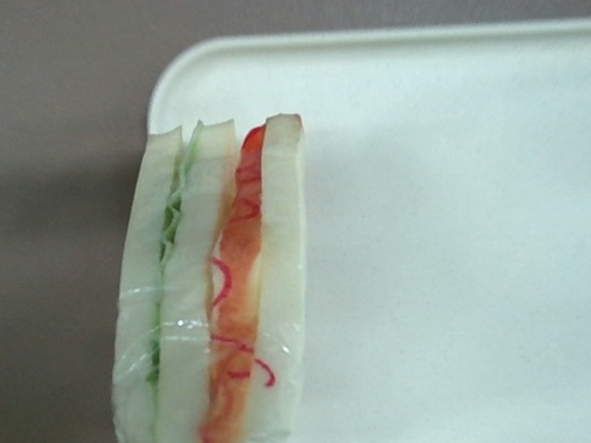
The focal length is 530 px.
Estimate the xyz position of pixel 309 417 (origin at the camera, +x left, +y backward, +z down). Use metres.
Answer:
(-0.007, -0.258, 0.098)

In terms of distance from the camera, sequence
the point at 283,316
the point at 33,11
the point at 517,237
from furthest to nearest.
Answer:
the point at 517,237
the point at 33,11
the point at 283,316

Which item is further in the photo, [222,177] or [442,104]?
[442,104]

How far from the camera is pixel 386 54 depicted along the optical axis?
0.228 metres

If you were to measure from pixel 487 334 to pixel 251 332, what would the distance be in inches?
6.66

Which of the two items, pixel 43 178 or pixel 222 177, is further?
pixel 43 178

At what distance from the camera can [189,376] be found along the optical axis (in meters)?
0.114

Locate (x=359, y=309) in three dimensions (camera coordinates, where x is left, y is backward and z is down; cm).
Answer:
(-2.9, -24.7, 4.1)

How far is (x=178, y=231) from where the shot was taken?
138 mm

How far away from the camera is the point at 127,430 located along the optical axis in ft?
0.363

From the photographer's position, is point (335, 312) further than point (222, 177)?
Yes

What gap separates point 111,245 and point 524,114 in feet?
0.619

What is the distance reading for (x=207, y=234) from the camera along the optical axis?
0.137m

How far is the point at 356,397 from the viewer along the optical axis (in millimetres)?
257

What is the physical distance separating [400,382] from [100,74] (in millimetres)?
196

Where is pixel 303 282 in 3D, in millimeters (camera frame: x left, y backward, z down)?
(-2, -131, 15)

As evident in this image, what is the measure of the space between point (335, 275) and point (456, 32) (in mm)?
112

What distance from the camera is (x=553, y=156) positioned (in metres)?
0.240

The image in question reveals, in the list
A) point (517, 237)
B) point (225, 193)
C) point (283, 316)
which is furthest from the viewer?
point (517, 237)

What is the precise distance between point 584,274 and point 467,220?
6.1 cm

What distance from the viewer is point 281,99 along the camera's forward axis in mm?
227

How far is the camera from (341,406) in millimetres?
257

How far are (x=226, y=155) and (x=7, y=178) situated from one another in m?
0.128
